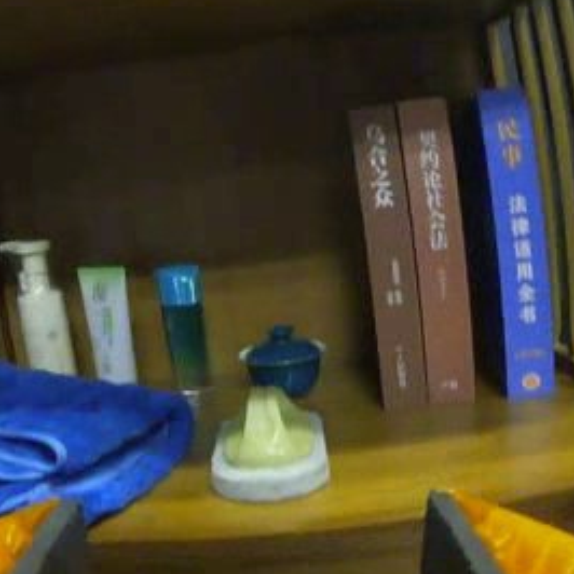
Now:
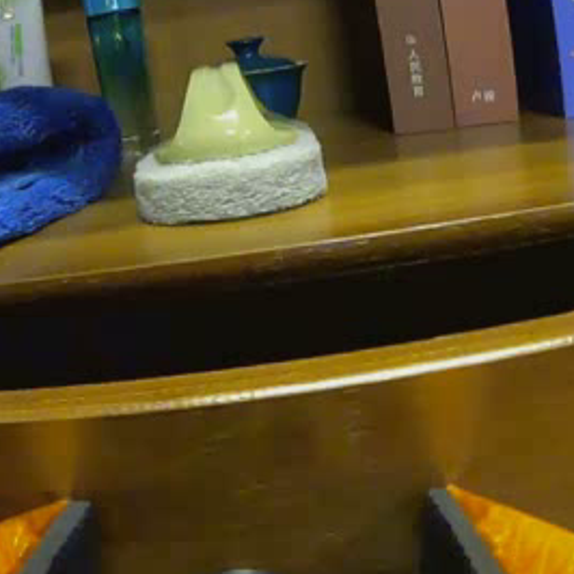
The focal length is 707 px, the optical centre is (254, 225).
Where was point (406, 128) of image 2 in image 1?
[393, 407]
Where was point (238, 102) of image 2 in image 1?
[278, 430]
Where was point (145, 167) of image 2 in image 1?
[218, 464]
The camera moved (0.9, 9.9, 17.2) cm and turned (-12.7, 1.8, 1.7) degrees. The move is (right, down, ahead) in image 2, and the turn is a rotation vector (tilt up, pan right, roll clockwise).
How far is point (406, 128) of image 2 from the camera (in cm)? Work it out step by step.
In image 1: (393, 407)
Lens distortion: too large to triangulate
Depth ≈ 38.0 cm
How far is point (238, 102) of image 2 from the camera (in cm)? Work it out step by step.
In image 1: (278, 430)
Lens distortion: too large to triangulate
Depth ≈ 25.8 cm
